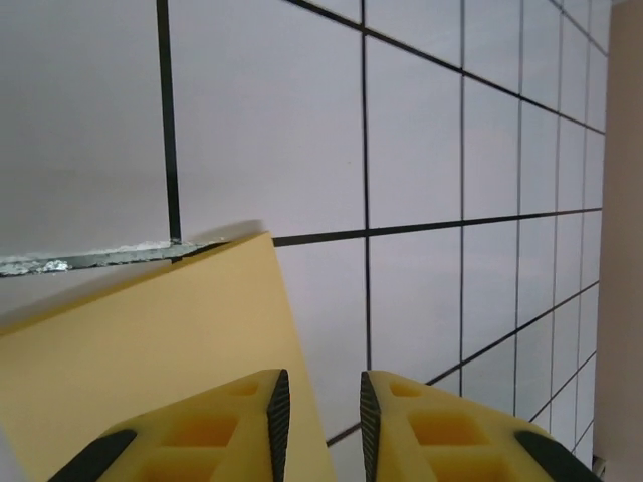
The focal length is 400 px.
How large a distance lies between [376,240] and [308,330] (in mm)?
61

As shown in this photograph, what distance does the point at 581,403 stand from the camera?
1.680 ft

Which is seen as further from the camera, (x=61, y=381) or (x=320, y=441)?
(x=320, y=441)

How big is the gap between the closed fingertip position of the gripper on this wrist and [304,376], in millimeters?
89

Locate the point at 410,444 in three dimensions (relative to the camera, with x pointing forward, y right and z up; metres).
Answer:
(0.060, 0.014, -0.031)

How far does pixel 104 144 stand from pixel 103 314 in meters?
0.052

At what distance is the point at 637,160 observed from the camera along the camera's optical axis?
0.565 meters

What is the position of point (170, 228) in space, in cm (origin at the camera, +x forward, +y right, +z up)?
(13.3, -5.0, 0.5)

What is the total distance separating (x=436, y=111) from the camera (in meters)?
0.241

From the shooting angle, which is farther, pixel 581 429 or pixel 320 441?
pixel 581 429

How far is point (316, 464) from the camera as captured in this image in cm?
18.7

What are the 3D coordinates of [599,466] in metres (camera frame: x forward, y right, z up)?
(0.599, 0.425, -0.339)

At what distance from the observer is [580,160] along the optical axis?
1.492ft

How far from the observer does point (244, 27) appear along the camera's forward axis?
149 millimetres

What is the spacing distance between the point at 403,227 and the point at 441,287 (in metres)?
0.058

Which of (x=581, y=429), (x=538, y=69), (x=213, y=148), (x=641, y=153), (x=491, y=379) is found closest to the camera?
(x=213, y=148)

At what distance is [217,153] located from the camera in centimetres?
14.4

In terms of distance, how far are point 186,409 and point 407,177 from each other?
0.183 m

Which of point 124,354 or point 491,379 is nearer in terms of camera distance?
point 124,354

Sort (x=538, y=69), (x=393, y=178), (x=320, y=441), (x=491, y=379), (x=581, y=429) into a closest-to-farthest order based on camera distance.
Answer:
(x=320, y=441)
(x=393, y=178)
(x=491, y=379)
(x=538, y=69)
(x=581, y=429)

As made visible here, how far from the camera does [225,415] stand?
0.071 metres

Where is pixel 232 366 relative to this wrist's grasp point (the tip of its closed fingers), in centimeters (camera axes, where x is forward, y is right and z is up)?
(5.9, -3.5, -1.3)

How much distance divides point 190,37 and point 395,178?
12.3 cm

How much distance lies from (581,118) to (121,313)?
51.4cm

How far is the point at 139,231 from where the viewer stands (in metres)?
0.127

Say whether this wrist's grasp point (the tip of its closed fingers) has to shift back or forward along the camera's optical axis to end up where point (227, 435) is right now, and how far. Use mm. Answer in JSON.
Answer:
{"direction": "back", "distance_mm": 23}

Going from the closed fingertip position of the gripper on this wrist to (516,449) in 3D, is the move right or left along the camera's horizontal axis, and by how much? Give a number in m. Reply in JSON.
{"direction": "right", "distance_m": 0.028}
